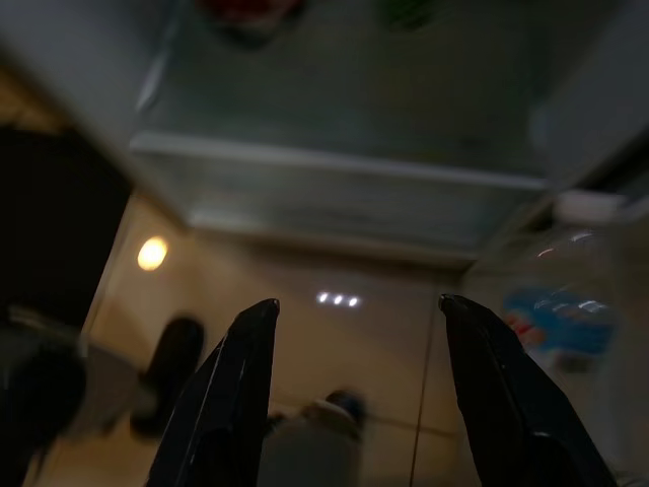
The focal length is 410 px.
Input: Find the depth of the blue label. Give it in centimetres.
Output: approximately 20.9 cm
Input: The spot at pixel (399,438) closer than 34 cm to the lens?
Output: no
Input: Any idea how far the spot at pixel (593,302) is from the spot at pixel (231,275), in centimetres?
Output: approximately 52.0 cm
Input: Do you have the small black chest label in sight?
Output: no
